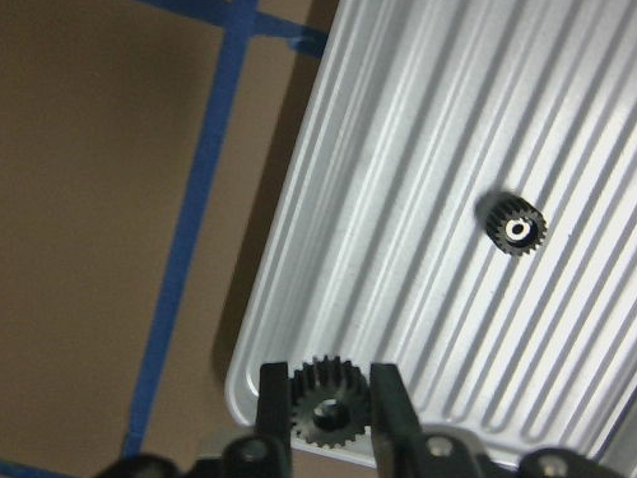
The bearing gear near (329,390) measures 1.9 centimeters across.
